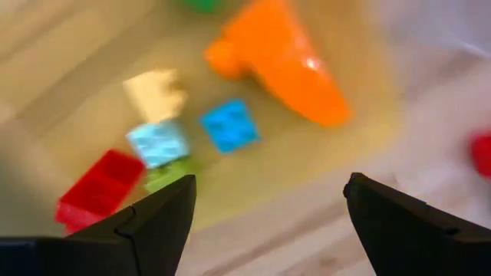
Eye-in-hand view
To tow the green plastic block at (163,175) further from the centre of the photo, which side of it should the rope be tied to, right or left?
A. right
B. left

B. left

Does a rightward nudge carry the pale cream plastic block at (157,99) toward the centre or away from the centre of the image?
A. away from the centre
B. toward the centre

B. toward the centre

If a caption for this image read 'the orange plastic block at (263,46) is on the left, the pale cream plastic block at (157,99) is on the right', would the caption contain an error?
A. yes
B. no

A. yes

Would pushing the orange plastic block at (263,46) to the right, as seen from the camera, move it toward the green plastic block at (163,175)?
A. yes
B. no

B. no

